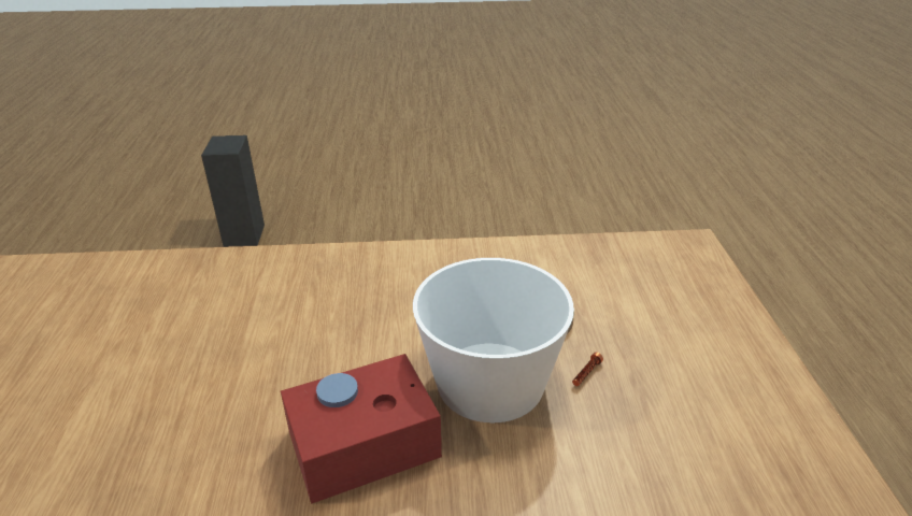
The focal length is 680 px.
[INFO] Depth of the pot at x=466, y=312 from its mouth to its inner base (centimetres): 9.3 cm
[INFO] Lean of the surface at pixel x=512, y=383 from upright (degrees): 11 deg
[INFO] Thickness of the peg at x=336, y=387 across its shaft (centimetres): 3.5 cm
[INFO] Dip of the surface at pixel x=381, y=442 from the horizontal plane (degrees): 89 deg
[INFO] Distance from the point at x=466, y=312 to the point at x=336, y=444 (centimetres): 20.4 cm
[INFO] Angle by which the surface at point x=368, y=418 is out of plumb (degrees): 90 deg
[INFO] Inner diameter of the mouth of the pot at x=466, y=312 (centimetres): 13.7 cm
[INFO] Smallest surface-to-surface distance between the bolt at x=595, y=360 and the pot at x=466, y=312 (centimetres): 2.5 cm
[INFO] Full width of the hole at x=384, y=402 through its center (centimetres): 2.0 cm
